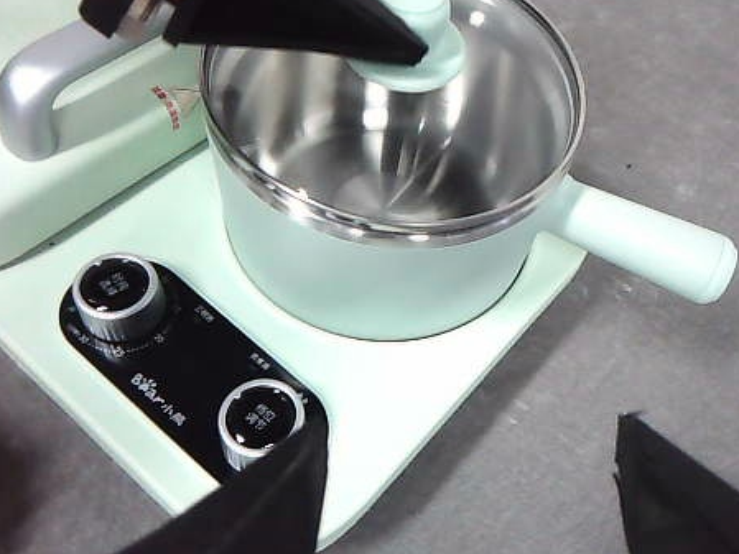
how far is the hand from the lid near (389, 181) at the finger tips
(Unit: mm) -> 223
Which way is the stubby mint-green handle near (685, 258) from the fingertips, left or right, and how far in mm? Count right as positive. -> 91
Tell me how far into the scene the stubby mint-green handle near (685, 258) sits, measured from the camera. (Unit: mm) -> 317
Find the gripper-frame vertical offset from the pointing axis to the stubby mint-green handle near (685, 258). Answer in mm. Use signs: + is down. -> 40
